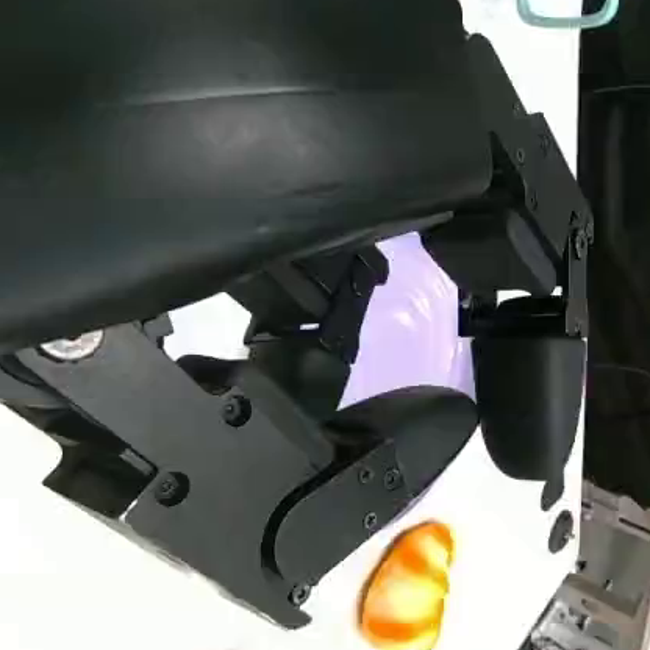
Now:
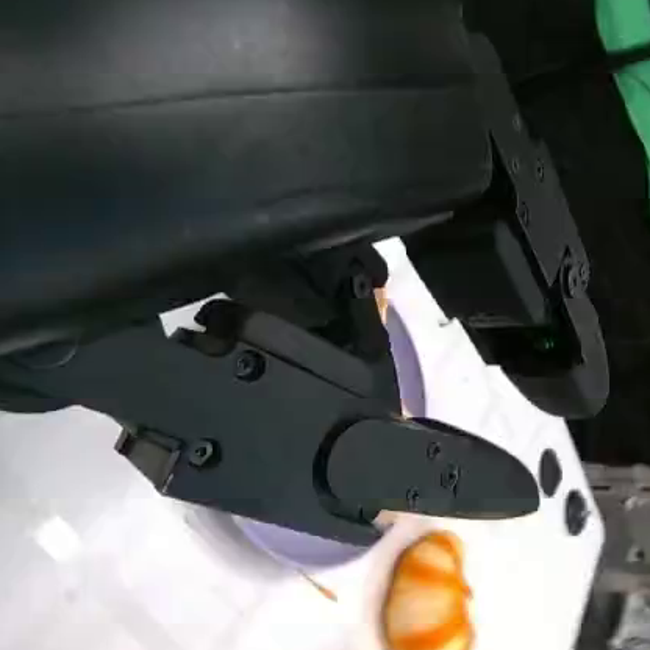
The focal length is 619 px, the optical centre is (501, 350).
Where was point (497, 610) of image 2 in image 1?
[464, 607]
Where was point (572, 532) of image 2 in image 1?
[552, 548]
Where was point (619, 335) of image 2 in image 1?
out of view
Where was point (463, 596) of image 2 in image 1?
[444, 594]
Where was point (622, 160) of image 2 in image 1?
out of view
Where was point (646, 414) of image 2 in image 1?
out of view
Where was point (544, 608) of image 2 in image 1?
[503, 615]
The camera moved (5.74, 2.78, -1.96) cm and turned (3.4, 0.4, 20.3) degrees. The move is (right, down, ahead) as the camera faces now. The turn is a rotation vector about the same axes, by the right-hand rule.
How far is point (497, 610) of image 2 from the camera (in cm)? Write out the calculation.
Same point in image 1: (464, 607)
Lens distortion: small
With the camera's turn undone = (464, 607) rotated by (-3.4, -0.4, -20.3) degrees = (559, 648)
Parallax in x = 559 − 497 = 62 px
Pixels from centre = 559 − 501 = 58 px
Depth = (focal length × move right − pixels from centre × move ahead) ÷ parallax = (619 × 5.74 − 58 × (-1.96)) ÷ 62 = (3553.06 − (-113.68)) ÷ 62 = 3666.74 ÷ 62 = 59.1 cm
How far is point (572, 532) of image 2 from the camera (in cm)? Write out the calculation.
Same point in image 1: (552, 548)
Lens distortion: small
With the camera's turn undone = (552, 548) rotated by (-3.4, -0.4, -20.3) degrees = (622, 558)
Parallax in x = 622 − 572 = 50 px
Pixels from centre = 622 − 501 = 121 px
Depth = (focal length × move right − pixels from centre × move ahead) ÷ parallax = (619 × 5.74 − 121 × (-1.96)) ÷ 50 = (3553.06 − (-237.16)) ÷ 50 = 3790.22 ÷ 50 = 75.8 cm
